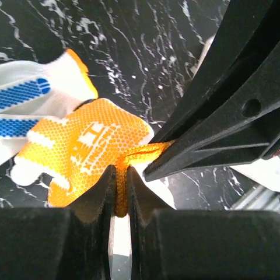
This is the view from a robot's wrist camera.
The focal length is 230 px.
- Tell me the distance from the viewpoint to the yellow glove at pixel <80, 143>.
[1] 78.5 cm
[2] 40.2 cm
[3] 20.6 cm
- 3
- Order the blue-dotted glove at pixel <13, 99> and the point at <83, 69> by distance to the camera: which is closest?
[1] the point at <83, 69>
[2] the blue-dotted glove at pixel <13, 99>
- 2
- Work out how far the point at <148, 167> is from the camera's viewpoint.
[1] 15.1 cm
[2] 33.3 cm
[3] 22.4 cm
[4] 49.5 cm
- 1
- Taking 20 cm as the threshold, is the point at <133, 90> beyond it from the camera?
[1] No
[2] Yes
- 2
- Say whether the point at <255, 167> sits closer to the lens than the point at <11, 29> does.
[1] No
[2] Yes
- 1
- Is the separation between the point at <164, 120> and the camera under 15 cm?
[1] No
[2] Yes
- 1
